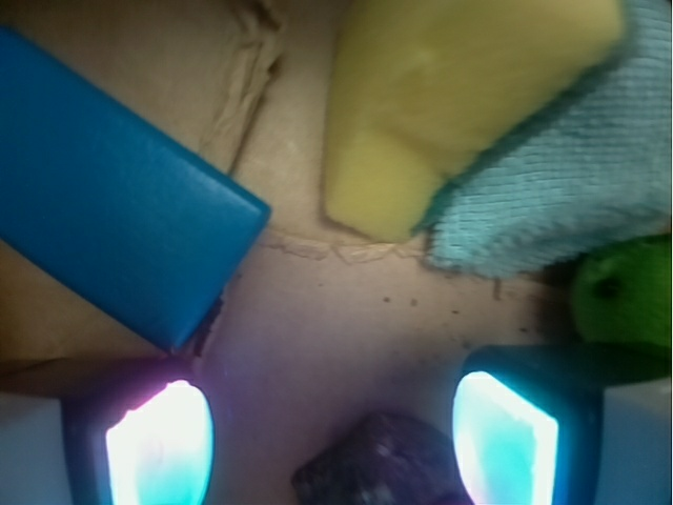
distance from camera to the surface at column 19, row 297 ... 3 inches
foreground pick, the surface at column 464, row 341 vs the surface at column 58, row 22 ... the surface at column 58, row 22
the surface at column 220, row 162 depth (from camera) ... 3 inches
camera range to the surface at column 241, row 174 ... 3 inches
estimated depth of the surface at column 273, row 27 ... 3 inches
Distance (the surface at column 19, row 297, the surface at column 464, row 341) ... 4 inches
the surface at column 58, row 22 distance from the surface at column 220, row 162 ... 2 inches
